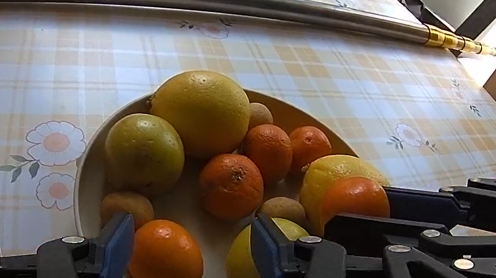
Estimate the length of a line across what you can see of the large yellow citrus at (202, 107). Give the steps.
Real size ≈ 5.8 cm
Endpoints: (174, 75), (237, 147)
Size in pixels = sqrt((237 - 174)^2 + (147 - 75)^2) = 96 px
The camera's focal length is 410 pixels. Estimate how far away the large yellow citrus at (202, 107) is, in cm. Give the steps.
Distance from the camera = focal length * real size / size in pixels = 410 * 5.8 / 96 = 24.8 cm
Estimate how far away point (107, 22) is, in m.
0.370
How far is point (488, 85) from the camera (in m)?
0.520
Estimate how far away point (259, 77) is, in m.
0.362
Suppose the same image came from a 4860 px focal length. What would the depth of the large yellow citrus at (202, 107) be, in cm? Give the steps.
Distance from the camera = focal length * real size / size in pixels = 4860 * 5.8 / 96 = 293.6 cm
